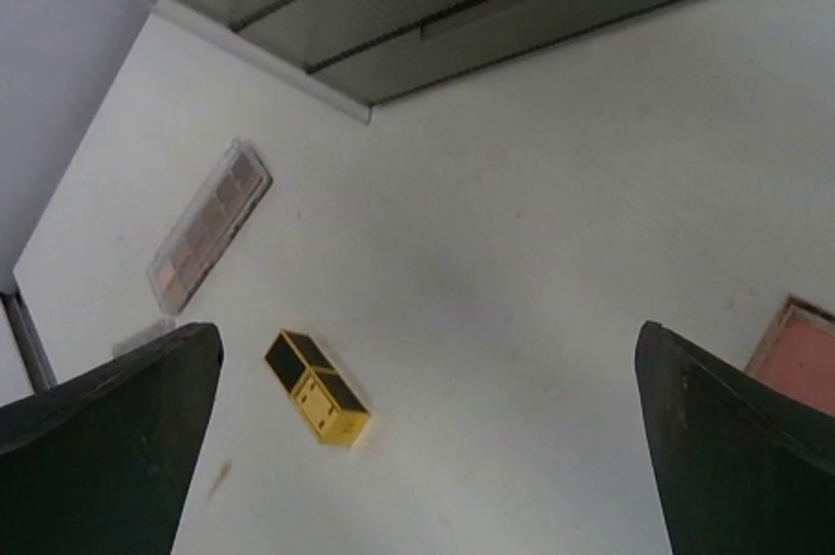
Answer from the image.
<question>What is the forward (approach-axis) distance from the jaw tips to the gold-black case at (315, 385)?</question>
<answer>0.115m</answer>
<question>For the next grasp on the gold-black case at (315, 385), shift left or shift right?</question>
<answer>left</answer>
